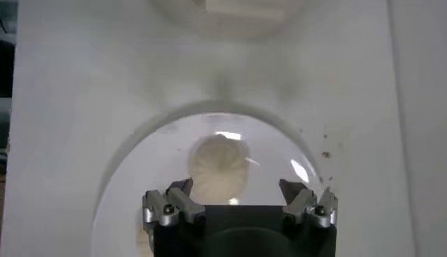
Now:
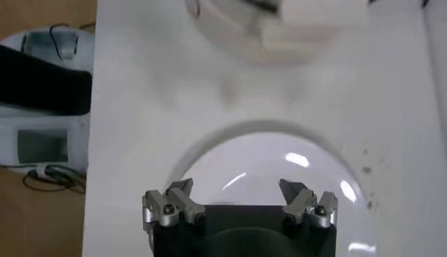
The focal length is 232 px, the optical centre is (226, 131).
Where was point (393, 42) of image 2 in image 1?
[356, 23]
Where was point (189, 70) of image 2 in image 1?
[135, 43]
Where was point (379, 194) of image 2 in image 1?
[337, 179]
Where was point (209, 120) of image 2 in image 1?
[157, 99]
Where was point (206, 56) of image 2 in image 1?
[154, 28]
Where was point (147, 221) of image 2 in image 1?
on the gripper
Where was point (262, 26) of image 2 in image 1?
out of view
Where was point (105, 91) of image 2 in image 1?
[30, 63]
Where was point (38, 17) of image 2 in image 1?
out of view
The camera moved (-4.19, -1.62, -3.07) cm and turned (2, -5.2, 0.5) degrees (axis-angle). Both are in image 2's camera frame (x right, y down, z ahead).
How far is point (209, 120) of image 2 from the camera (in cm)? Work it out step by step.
In image 1: (157, 99)
Lens distortion: small
Without the rotation = (157, 99) rotated by (-2, 5.2, -0.5) degrees = (179, 108)
Shift in x = 179 - 209 = -30 px
Pixels from centre = 179 - 226 = -47 px
Depth = (focal length · move right - pixels from centre · move ahead) / shift = (232 · (-4.19) - (-47) · (-3.07)) / (-30) = (-972.08 - 144.29) / (-30) = -1116.37 / (-30) = 37.2 cm
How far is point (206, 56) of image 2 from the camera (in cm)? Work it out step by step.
In image 1: (154, 28)
Lens distortion: small
Without the rotation = (154, 28) rotated by (-2, 5.2, -0.5) degrees = (177, 40)
Shift in x = 177 - 206 = -29 px
Pixels from centre = 177 - 226 = -49 px
Depth = (focal length · move right - pixels from centre · move ahead) / shift = (232 · (-4.19) - (-49) · (-3.07)) / (-29) = (-972.08 - 150.43) / (-29) = -1122.51 / (-29) = 38.7 cm
